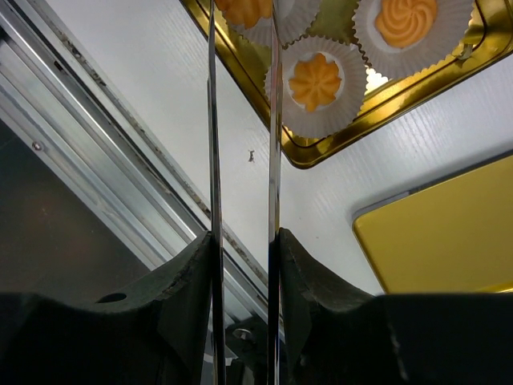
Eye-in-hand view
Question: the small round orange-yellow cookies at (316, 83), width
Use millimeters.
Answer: Best guess: 40 mm.

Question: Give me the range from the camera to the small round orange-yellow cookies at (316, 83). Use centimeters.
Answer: 25.7 cm from the camera.

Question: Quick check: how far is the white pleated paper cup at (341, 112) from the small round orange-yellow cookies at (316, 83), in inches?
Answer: roughly 1.3 in

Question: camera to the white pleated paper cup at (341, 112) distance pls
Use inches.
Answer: Roughly 10.1 in.

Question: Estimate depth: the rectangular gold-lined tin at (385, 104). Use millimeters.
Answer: The depth is 266 mm.

